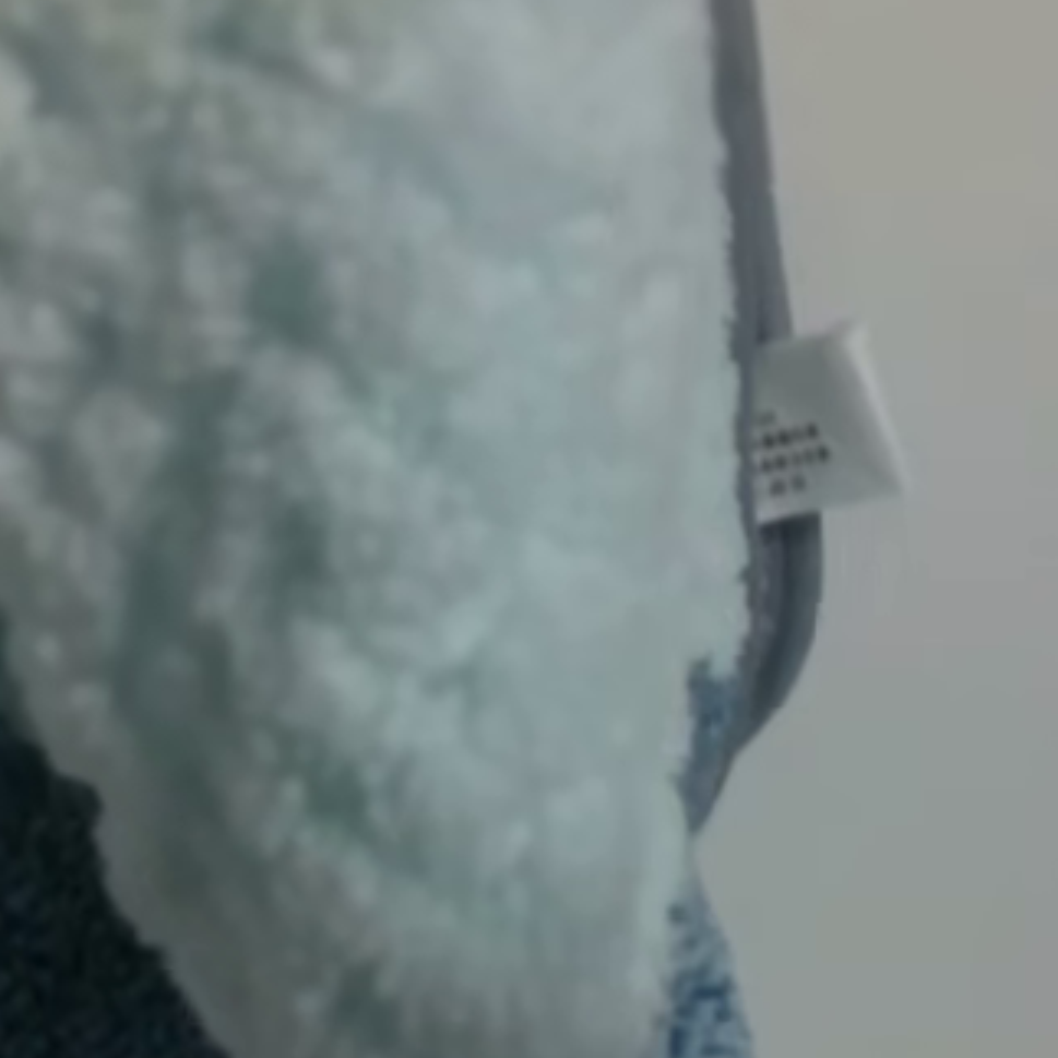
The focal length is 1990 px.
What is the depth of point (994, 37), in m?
0.23
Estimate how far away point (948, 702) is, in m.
0.27
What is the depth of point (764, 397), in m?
0.21
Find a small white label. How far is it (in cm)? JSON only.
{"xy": [813, 420], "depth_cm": 21.5}
